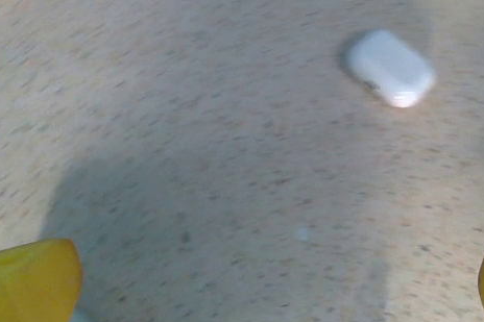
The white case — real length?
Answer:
Approximately 2.4 in
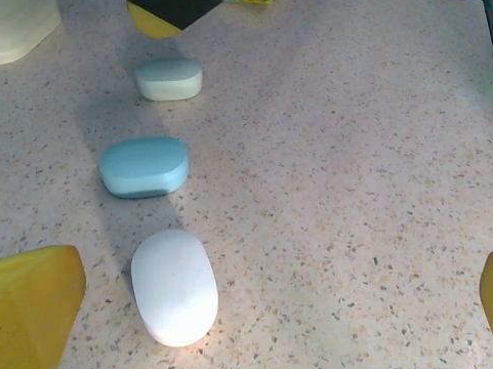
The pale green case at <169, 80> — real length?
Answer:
Approximately 2.2 in
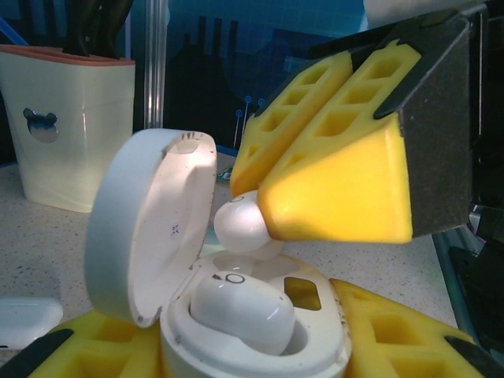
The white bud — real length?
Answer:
Approximately 0.8 in
